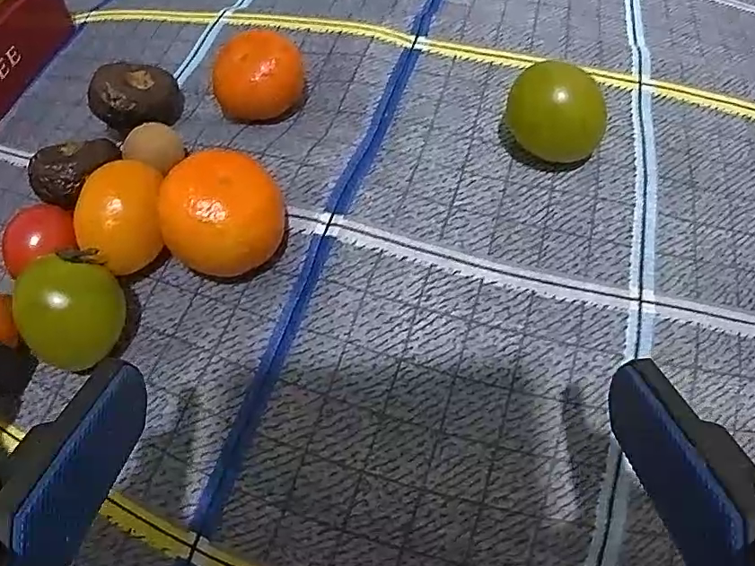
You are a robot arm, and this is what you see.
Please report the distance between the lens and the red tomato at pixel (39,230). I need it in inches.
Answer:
6.4 in
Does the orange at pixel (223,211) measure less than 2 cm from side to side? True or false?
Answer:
false
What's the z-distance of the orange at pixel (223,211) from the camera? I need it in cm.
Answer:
15.6 cm
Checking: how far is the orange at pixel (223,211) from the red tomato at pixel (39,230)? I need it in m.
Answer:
0.070 m
